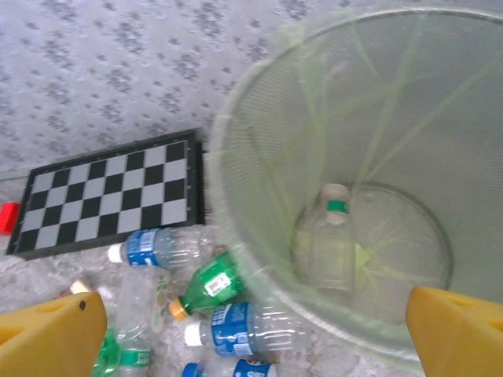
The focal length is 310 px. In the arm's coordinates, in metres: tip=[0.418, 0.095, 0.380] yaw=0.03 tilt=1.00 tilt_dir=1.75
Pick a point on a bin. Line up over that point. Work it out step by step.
Bin: pixel (268, 157)
Going straight down, the gripper lands at: (319, 354)
Gap right in the image ≈ -0.019 m
Gap up in the image ≈ 0.169 m
Image right, in the arm's axes = (cos(yaw), sin(yaw)) = (cos(0.03), sin(0.03)) = (1.000, 0.030)
Image up, in the arm's axes = (-sin(yaw), cos(yaw)) = (-0.030, 1.000)
Move = gap right × image right + gap up × image up = -0.019 × (1.000, 0.030) + 0.169 × (-0.030, 1.000) = (-0.024, 0.168) m
Target = tip + move = (0.418, 0.095) + (-0.024, 0.168) = (0.394, 0.263) m
Distance to move = √((-0.024)² + 0.168²) = 0.170 m
Lined up before the move (within 0.02 m)? 0.170 ≥ 0.02, so no
